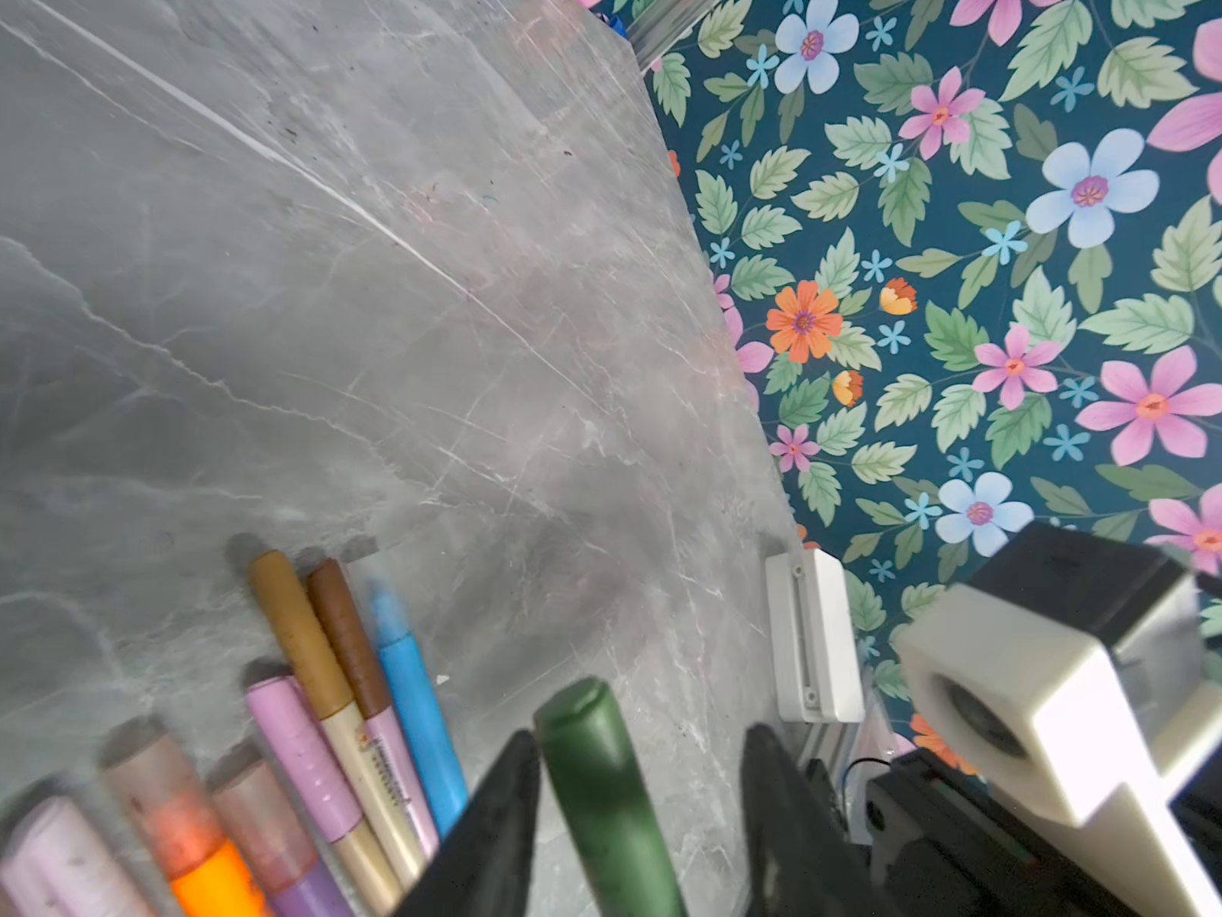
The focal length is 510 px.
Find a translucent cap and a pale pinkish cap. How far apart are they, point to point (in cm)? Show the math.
Translucent cap: at (256, 810), depth: about 16.4 cm
Pale pinkish cap: at (276, 701), depth: about 17.4 cm
Gap across the image: about 2.8 cm
Depth gap = 17.4 - 16.4 = 1.0 cm
Distance = sqrt(gap across the image^2 + depth gap^2) = sqrt(2.8^2 + 1.0^2) = 3.0 cm
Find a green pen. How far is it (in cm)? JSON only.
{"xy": [581, 733], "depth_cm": 8.4}
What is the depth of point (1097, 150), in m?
0.450
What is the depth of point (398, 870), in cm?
18.9
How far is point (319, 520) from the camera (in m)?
0.210
